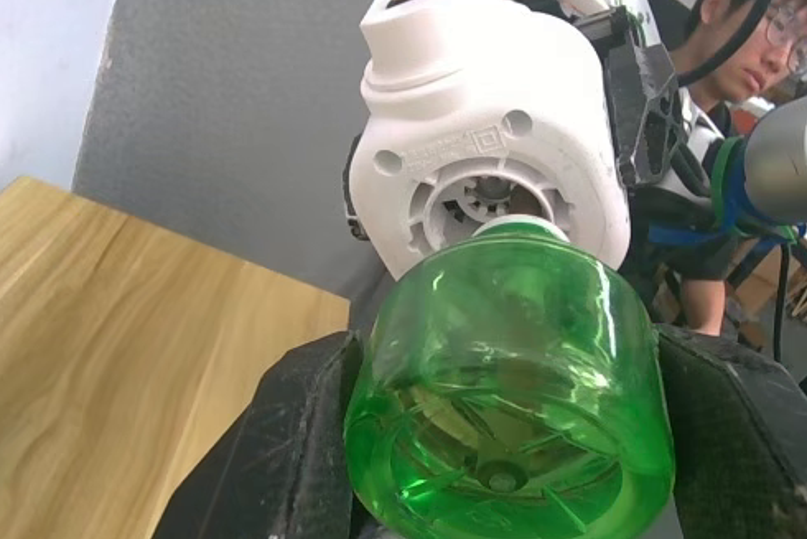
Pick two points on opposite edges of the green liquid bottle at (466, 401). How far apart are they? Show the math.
True size ≈ 4.1 cm
Endpoints: (346, 420), (657, 372)
Apparent size = √((657 − 346)² + (420 − 372)²) = 315 px
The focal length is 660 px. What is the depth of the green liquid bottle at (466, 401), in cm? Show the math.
Depth = focal length × true size ÷ apparent size = 660 × 4.1 ÷ 315 = 8.6 cm
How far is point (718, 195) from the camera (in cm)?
33.4
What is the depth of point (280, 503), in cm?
6.1
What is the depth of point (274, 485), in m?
0.06
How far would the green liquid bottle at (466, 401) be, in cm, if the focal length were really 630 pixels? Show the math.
Depth = focal length × true size ÷ apparent size = 630 × 4.1 ÷ 315 = 8.2 cm
